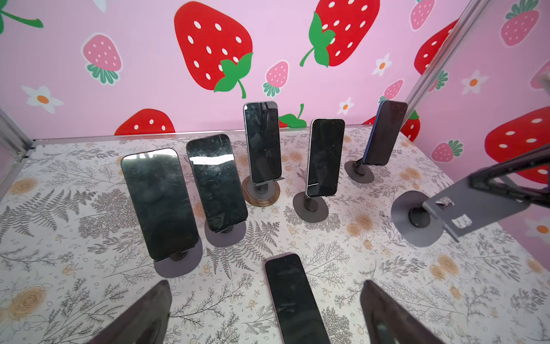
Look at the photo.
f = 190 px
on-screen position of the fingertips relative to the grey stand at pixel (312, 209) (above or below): Below.
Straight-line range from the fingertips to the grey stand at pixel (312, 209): 14 inches.
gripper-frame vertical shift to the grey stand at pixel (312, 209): Down 7 inches.
